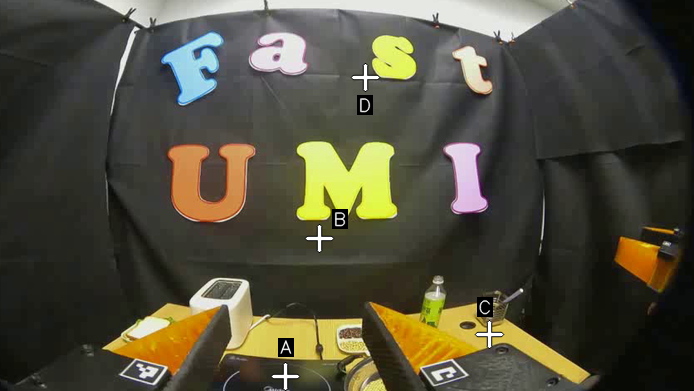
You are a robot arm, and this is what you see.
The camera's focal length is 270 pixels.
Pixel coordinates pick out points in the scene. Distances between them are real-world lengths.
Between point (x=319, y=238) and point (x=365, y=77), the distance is 69.7 cm.
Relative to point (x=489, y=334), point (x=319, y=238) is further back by 27.8 cm.
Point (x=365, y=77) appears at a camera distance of 92.7 cm.
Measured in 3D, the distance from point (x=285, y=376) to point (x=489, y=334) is 52.9 cm.
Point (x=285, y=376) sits 38.5 cm from the camera.
